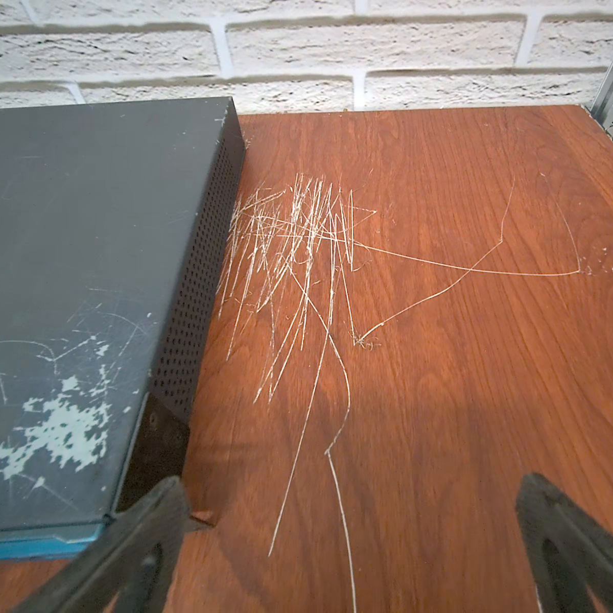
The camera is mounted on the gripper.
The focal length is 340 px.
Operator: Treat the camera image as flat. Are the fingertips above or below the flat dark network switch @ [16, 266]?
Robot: The fingertips appear below the flat dark network switch @ [16, 266] in the camera image.
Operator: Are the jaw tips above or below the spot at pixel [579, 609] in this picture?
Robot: In the picture, the jaw tips are above the spot at pixel [579, 609].
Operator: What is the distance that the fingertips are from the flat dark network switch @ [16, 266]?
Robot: Looks like 22.2 centimeters.
